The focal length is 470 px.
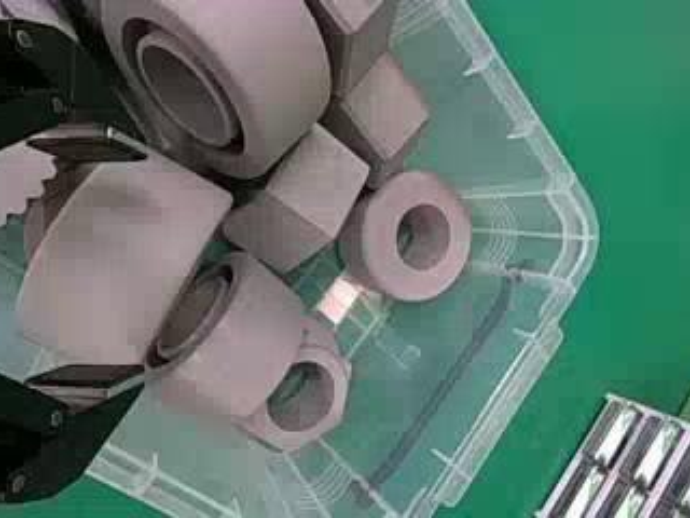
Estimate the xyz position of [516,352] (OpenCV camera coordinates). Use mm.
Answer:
(107, 59, 289)

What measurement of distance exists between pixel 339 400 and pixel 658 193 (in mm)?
488

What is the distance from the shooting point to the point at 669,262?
1.918ft

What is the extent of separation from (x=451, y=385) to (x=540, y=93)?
329mm

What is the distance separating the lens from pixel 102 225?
0.20 metres

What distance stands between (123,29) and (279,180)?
0.325ft

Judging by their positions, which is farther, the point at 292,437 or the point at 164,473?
the point at 292,437

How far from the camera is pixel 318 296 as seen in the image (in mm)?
375

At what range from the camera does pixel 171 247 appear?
209mm

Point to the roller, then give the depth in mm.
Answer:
(283, 96), 201 mm

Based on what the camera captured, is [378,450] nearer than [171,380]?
No

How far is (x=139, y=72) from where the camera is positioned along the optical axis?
22.3cm

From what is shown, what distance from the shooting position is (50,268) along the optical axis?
0.19 meters

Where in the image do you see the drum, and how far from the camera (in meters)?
(102, 255), 0.199 meters

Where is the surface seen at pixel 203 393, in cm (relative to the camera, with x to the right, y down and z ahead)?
(-7.5, 7.2, 24.6)

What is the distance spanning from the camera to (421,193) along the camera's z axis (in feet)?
1.12

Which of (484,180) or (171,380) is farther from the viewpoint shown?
(484,180)

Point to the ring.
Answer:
(257, 344)

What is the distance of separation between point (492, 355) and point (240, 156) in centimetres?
20.0

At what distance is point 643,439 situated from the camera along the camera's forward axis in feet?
1.60
